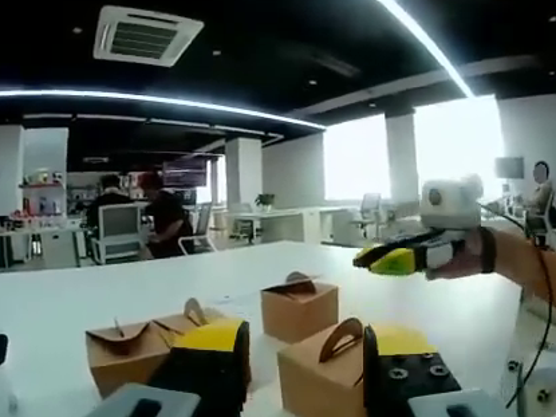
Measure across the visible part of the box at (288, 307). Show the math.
Real size ≈ 13.0 cm
Edge pixels: (261, 307), (338, 307)
Size in the image = 338 − 261 = 77 px
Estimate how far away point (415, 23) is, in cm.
202.2
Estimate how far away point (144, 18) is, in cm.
164.8
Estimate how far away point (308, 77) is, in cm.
381.7
